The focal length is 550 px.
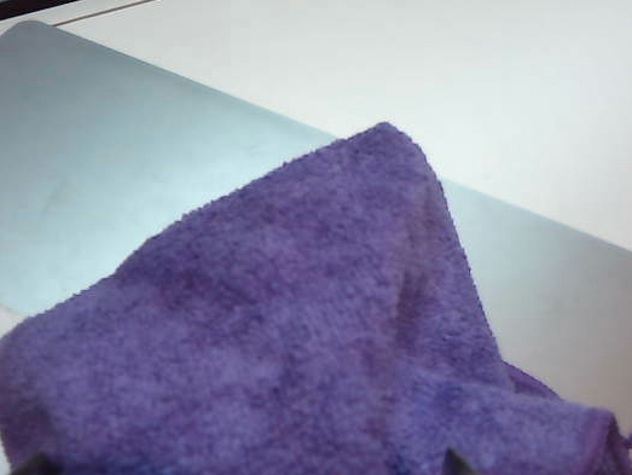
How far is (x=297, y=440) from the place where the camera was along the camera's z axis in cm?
11.8

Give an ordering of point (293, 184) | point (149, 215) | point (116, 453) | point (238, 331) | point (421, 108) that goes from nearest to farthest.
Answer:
point (116, 453), point (238, 331), point (293, 184), point (149, 215), point (421, 108)

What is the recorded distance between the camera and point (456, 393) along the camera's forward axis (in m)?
0.153

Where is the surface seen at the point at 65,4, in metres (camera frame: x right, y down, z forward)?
(-0.141, -0.132, 0.311)

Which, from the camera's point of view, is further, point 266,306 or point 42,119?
point 42,119

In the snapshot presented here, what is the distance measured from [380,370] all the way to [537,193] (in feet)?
0.590

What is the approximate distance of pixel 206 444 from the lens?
116 millimetres

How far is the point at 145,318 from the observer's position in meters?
0.140

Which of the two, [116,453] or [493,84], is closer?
[116,453]

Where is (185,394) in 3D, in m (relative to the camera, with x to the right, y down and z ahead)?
(-0.030, 0.036, 0.125)

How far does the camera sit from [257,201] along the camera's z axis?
0.162m

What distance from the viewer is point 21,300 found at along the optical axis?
0.186 meters

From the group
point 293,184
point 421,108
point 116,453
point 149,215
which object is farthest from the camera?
point 421,108

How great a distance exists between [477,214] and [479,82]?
0.387 ft

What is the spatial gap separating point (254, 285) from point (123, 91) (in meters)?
0.149

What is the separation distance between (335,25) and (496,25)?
10.6cm

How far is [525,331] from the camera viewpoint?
0.692ft

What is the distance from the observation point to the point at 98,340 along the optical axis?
135 millimetres

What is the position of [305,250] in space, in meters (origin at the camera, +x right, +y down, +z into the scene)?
(-0.003, 0.004, 0.148)

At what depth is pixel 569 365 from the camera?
206mm

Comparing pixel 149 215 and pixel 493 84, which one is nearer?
pixel 149 215

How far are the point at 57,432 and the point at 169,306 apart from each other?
0.132 ft

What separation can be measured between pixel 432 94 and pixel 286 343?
220 mm
